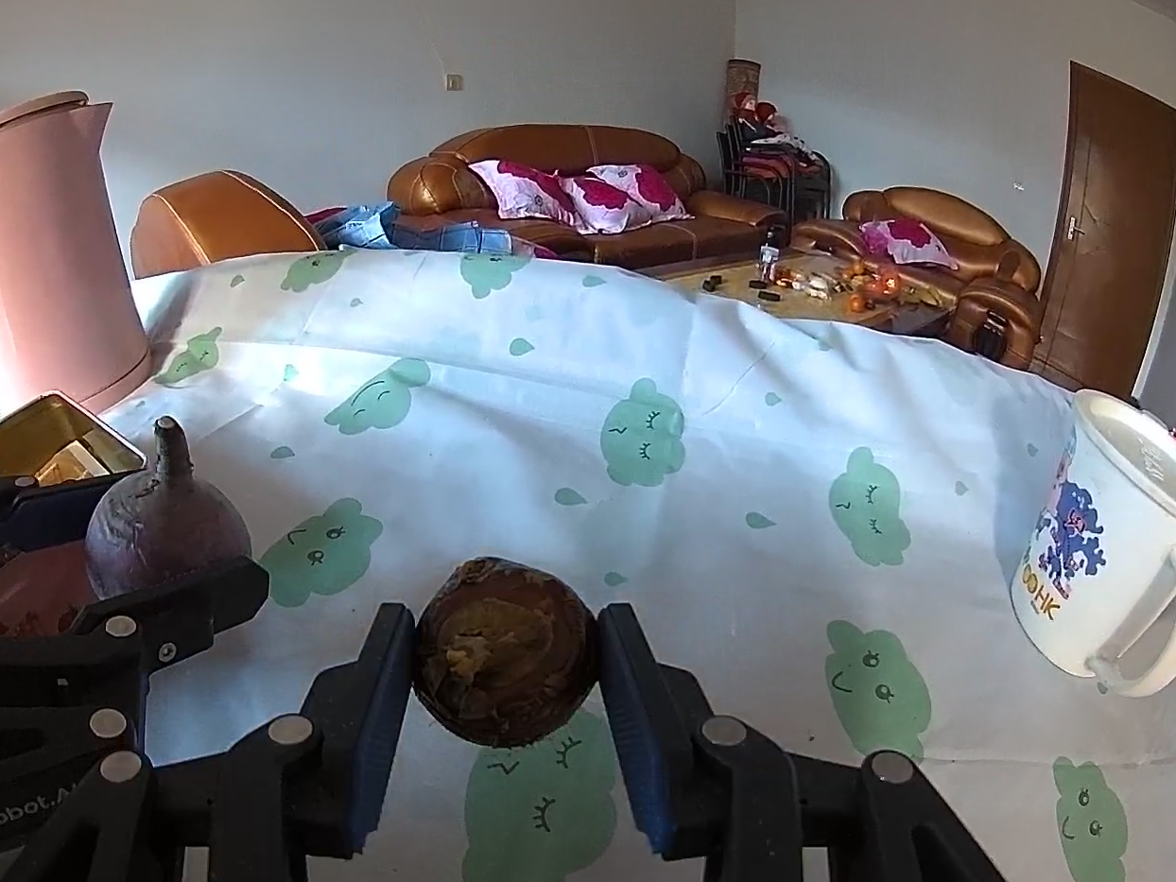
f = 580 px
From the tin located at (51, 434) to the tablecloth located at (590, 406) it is 31.3 centimetres.
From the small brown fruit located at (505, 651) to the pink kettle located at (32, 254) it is 38.1 centimetres.
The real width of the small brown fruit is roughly 3.7 centimetres.
